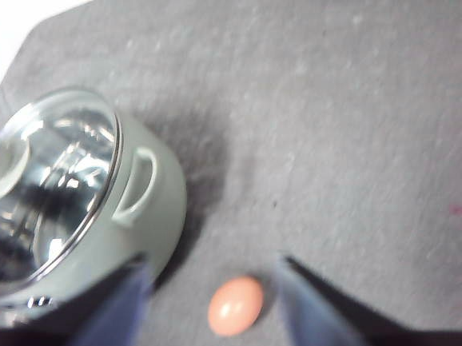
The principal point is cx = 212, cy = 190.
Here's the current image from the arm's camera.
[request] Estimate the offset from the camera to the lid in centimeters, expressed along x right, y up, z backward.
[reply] (-21.3, 1.1, -44.3)
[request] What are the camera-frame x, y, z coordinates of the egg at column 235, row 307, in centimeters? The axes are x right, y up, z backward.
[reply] (2.0, -10.4, -32.2)
